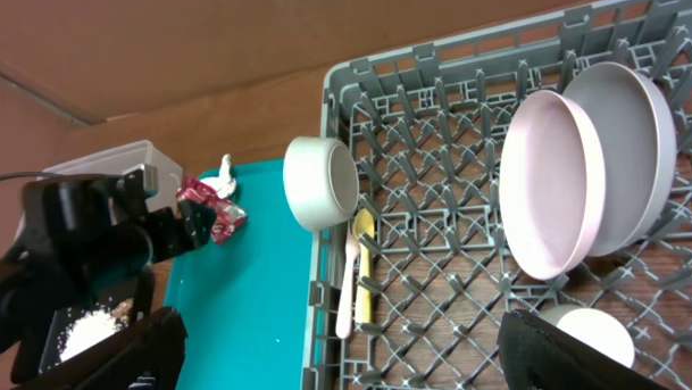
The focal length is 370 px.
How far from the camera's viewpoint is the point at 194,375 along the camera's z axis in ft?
1.84

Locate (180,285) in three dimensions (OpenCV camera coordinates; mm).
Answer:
(-288, 158, 636)

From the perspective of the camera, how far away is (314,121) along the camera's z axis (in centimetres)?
67.3

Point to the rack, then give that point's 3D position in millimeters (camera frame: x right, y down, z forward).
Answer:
(458, 287), at (124, 101, 408)

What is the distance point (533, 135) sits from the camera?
410 mm

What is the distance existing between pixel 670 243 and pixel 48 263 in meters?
0.64

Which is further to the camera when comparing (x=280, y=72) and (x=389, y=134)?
(x=280, y=72)

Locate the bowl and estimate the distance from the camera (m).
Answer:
(319, 184), 0.399 m

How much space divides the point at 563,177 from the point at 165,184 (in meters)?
0.64

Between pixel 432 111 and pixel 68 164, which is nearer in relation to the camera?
pixel 432 111

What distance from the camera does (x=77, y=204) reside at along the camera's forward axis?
1.175ft

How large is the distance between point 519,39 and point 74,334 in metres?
0.90

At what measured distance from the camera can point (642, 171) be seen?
30.5 cm

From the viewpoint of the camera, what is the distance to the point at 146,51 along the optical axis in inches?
28.41

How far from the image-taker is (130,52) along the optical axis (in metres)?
0.73

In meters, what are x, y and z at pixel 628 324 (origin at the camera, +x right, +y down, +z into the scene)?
(0.295, 0.135, 0.385)

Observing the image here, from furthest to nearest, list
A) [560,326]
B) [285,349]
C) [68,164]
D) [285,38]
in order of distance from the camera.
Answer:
[68,164], [285,38], [285,349], [560,326]

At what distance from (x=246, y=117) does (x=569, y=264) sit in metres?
0.62

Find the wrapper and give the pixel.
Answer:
[225,220]

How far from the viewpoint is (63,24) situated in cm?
67.3
